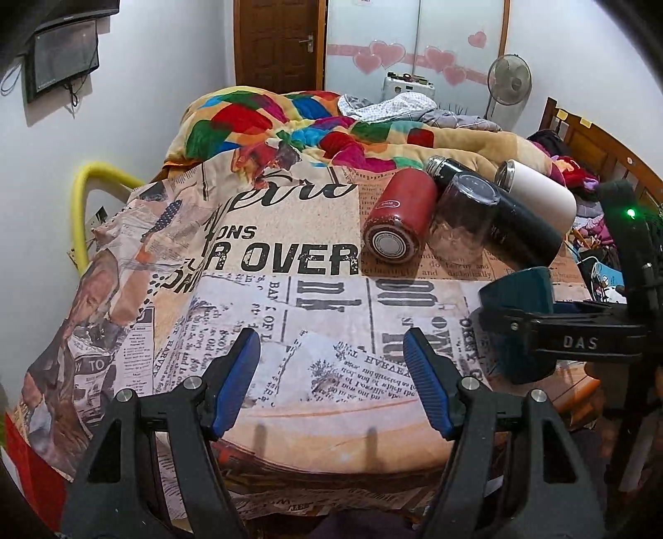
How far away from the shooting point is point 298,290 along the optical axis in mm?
238

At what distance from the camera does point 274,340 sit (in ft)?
0.67

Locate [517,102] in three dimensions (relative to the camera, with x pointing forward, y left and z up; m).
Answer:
(1.184, -1.348, 1.199)

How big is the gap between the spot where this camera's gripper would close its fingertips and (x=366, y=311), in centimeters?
9.7

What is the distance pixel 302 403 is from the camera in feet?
0.56

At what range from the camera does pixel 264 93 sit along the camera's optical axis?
2.469ft

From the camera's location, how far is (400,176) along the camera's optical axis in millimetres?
263

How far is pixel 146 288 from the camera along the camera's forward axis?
0.32 m

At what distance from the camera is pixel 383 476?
141 mm

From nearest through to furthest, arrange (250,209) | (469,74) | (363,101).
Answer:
(250,209), (363,101), (469,74)

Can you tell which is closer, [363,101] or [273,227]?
[273,227]

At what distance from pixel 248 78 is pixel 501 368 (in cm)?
295.5

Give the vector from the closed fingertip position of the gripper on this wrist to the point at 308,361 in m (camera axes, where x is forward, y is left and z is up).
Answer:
(0.062, 0.018, -0.040)

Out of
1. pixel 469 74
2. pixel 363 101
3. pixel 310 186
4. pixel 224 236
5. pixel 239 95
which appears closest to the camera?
pixel 224 236

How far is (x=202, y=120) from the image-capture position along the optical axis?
1.923 ft

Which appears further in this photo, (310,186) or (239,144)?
(239,144)

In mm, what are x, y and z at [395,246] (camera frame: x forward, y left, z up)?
(230, -58, 19)

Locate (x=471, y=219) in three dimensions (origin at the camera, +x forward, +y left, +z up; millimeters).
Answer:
(222, -137, 47)

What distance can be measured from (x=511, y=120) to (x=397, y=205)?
2.17m

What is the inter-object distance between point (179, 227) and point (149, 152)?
49.56 inches

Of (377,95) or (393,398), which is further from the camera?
(377,95)

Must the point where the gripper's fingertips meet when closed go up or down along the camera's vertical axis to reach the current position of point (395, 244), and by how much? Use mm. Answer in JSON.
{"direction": "up", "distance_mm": 56}

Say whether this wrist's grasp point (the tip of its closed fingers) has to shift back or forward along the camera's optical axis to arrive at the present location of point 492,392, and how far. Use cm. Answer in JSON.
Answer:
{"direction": "back", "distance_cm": 6.6}

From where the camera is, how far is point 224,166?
515 mm

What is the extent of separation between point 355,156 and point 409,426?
56.5cm

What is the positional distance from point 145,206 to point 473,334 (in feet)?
2.16

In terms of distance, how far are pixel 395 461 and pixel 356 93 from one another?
2.23 metres
